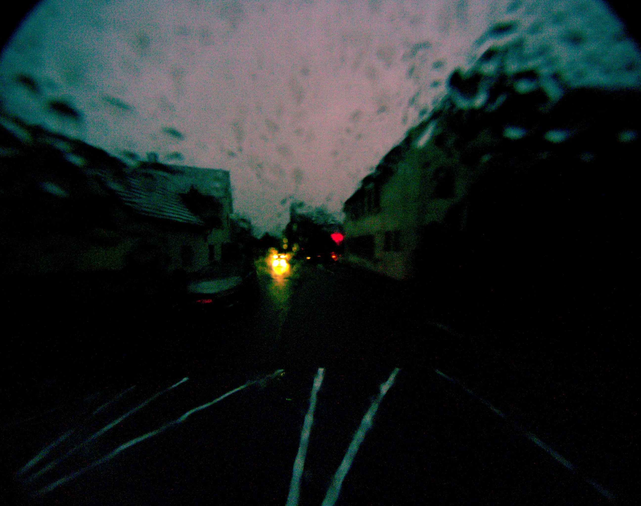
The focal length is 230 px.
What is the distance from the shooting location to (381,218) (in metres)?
13.0

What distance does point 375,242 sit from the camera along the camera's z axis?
1421 centimetres

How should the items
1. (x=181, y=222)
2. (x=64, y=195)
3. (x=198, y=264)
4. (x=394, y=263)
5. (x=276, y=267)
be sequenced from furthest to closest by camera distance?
(x=276, y=267)
(x=198, y=264)
(x=181, y=222)
(x=394, y=263)
(x=64, y=195)

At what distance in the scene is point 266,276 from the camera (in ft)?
59.4

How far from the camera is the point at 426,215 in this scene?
9701 mm

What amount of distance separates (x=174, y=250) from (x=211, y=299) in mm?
7597

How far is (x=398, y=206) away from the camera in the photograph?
10.4 metres

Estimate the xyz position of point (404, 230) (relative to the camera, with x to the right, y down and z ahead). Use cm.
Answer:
(360, -110, 981)

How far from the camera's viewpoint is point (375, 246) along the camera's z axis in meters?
14.2

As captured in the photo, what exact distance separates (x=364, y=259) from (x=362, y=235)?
1944 millimetres

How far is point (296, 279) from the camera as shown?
15311mm

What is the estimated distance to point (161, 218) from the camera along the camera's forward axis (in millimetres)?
10630

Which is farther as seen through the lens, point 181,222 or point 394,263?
point 181,222

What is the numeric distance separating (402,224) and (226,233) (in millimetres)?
17446

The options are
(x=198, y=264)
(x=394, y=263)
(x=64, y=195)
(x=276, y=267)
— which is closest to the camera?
(x=64, y=195)

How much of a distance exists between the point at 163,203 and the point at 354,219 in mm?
14549

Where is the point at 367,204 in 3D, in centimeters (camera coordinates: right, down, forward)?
(326, -357, 1589)

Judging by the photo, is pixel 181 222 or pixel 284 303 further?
pixel 181 222

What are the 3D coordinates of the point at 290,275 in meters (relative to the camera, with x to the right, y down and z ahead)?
(-2.56, 1.60, 18.46)

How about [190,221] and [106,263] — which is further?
[190,221]

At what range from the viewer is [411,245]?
9775 millimetres

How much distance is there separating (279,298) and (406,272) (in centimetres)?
556

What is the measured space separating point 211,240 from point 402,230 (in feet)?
44.0
